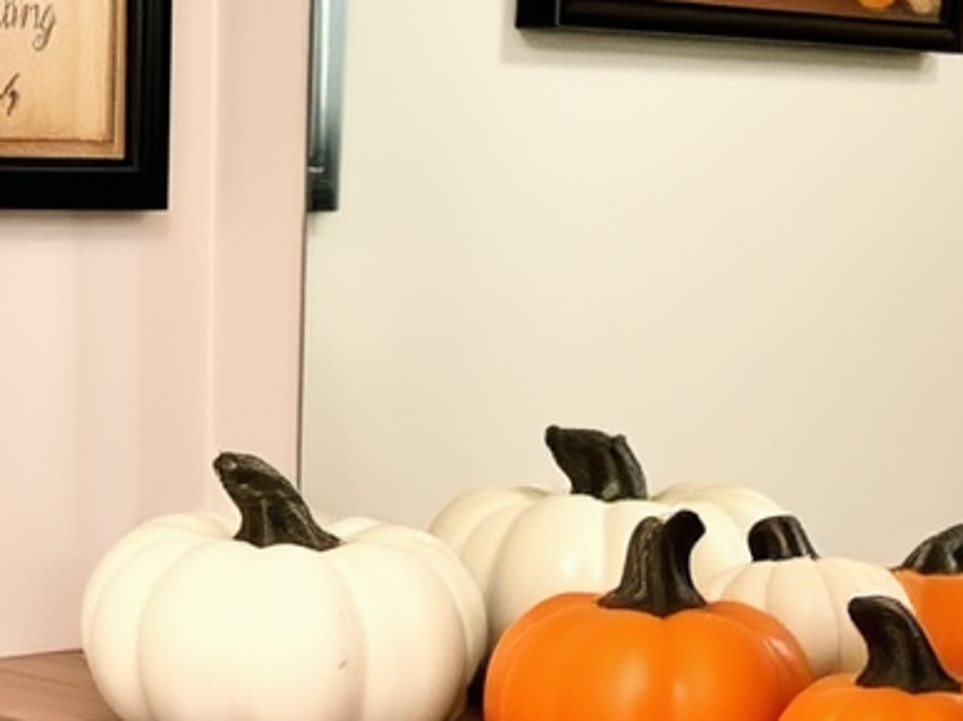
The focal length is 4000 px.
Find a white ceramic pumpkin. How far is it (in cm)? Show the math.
Pixel: (283, 629)
Endpoints: (81, 609), (482, 652)
Size in the image = √((482 - 81)² + (652 - 609)²) = 403 px
Real size ≈ 12.0 cm
Depth = focal length · real size / size in the image = 4000 · 12.0 / 403 = 119.1 cm
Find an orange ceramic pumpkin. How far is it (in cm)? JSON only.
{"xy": [642, 694], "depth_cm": 108.9}
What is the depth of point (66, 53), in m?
1.397
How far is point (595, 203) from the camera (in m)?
1.291
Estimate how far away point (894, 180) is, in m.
1.191
